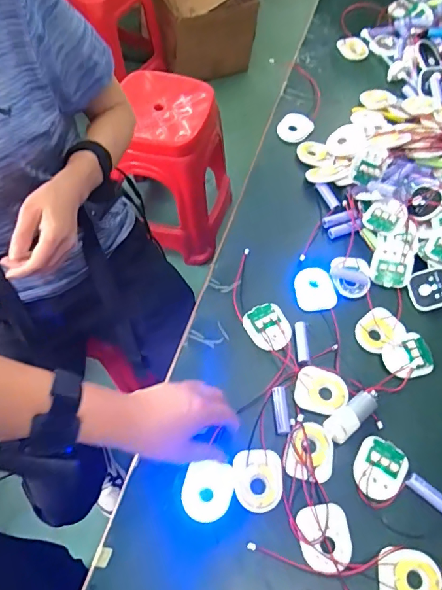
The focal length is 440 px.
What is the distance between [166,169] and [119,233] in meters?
0.52

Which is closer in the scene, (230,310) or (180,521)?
(180,521)

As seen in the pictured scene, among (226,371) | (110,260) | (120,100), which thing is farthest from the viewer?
(110,260)

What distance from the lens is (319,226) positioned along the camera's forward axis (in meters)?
0.61

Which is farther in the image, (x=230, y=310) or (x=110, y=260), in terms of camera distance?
(x=110, y=260)

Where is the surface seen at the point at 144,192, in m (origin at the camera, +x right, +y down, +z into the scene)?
(-0.291, -0.388, 1.653)

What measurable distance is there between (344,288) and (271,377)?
0.514ft

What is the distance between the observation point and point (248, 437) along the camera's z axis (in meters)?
0.47

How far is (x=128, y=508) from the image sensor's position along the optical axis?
43.5 cm

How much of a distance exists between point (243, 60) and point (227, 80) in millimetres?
107

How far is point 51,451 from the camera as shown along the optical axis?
0.36 meters

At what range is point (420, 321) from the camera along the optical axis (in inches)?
21.43

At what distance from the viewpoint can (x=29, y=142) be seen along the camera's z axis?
0.52m

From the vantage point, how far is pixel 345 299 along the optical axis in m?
0.56

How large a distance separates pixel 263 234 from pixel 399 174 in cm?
21.3

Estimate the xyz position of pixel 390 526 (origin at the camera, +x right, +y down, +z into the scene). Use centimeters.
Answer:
(16.8, 23.0, 43.4)

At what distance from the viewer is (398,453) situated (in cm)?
46.2

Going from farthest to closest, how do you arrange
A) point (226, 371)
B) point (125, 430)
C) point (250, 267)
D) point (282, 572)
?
point (250, 267) > point (226, 371) > point (282, 572) > point (125, 430)

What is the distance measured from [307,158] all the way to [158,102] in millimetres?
704

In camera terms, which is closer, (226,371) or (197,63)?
(226,371)

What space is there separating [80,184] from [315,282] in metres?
0.32

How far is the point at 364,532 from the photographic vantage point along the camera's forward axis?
1.411 ft

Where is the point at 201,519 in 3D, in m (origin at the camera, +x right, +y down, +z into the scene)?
(-0.019, 0.221, 0.430)
